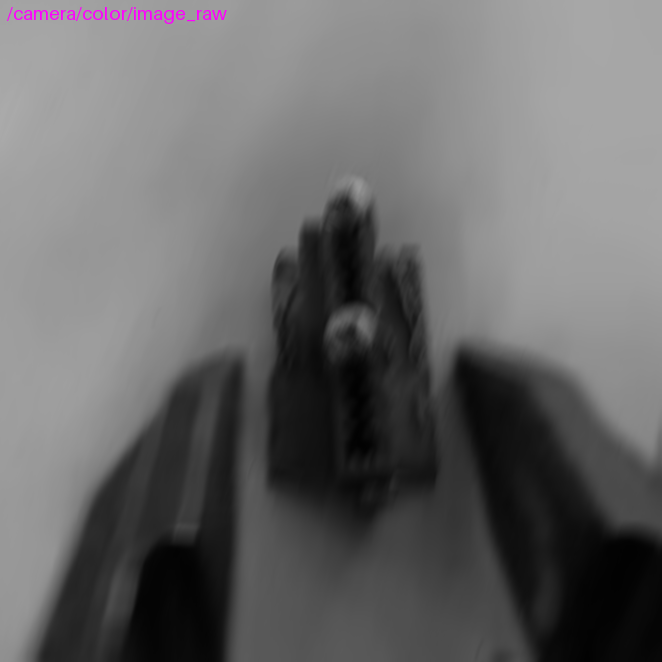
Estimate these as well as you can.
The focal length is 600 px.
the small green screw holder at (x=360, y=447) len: 4.7 centimeters
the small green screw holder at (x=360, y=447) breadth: 1.2 centimeters
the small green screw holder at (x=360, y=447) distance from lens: 8.4 centimeters
